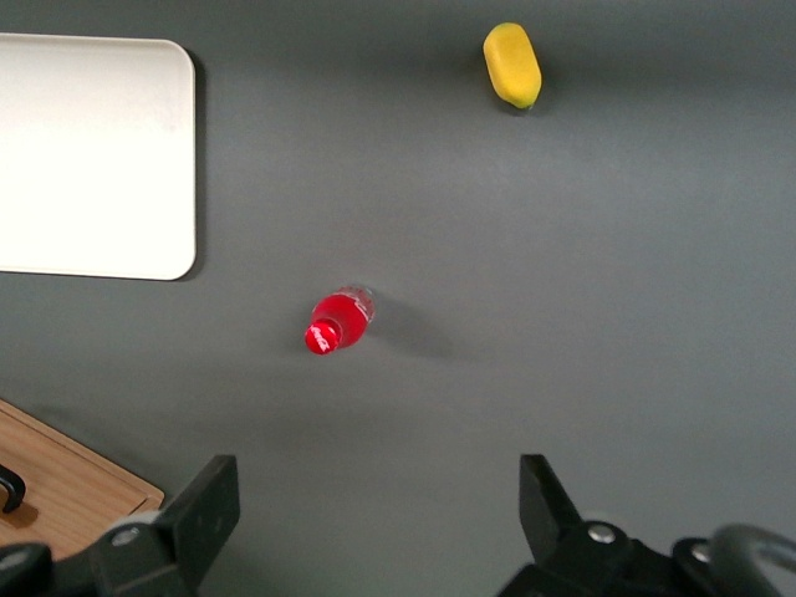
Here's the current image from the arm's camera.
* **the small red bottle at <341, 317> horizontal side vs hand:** left
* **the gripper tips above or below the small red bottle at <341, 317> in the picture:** below
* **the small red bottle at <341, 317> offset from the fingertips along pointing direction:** 26.9 cm
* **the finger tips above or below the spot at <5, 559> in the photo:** above
